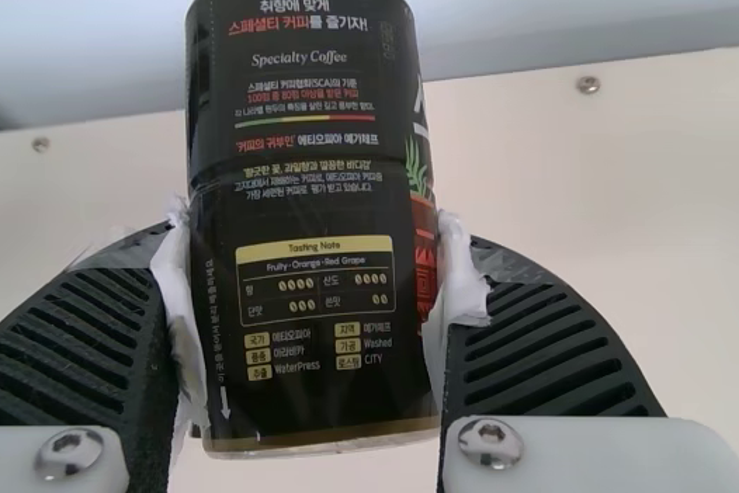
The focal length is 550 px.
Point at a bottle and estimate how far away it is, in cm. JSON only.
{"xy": [314, 211], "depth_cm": 10.5}
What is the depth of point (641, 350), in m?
0.297
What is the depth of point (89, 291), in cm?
9.4
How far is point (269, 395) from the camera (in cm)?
10.0
